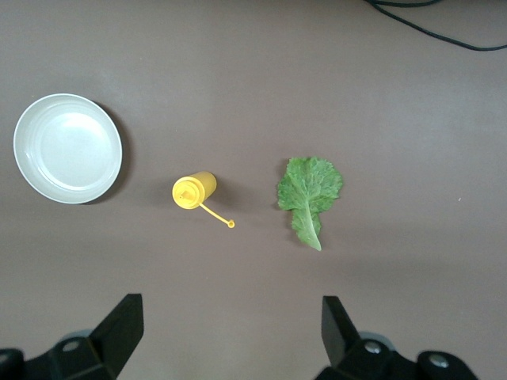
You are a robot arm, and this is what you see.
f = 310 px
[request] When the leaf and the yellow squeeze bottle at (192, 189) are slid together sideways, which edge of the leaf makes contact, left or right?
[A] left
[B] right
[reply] A
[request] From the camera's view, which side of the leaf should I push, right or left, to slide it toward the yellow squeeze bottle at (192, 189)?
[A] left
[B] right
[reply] B
